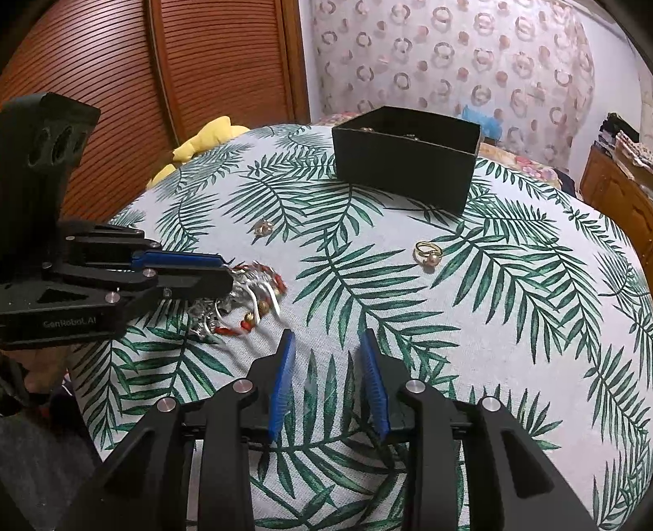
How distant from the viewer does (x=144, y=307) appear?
3.64 inches

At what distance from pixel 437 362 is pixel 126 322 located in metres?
0.15

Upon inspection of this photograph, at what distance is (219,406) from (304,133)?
413 millimetres

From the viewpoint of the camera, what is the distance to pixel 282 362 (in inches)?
3.75

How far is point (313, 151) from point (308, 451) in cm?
31.9

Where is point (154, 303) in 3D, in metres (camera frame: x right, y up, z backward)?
(-0.082, -0.017, -0.102)

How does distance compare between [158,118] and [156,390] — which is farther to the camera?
[158,118]

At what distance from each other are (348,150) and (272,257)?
0.393ft

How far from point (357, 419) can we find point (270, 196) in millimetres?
207

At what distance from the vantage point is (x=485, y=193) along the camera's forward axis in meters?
0.22

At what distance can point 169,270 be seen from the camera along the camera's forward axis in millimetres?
116

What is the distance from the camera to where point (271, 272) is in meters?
0.17

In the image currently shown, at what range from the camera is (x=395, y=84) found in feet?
5.30

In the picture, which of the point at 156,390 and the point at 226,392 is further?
the point at 156,390

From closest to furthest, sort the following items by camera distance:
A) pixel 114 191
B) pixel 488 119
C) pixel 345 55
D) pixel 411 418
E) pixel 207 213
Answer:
1. pixel 411 418
2. pixel 207 213
3. pixel 114 191
4. pixel 488 119
5. pixel 345 55

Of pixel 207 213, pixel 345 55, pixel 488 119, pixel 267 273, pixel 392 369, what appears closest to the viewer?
pixel 392 369

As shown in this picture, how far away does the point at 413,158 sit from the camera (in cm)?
18.7

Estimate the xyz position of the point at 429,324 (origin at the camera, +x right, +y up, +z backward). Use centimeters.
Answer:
(5.7, -3.2, -13.1)

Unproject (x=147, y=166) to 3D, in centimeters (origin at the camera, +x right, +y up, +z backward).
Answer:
(-66.1, 37.3, -73.0)

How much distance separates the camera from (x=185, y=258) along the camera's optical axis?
0.13 m

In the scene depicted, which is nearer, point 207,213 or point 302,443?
point 302,443

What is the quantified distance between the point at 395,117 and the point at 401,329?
266 mm

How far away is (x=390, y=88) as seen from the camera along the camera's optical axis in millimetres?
1663
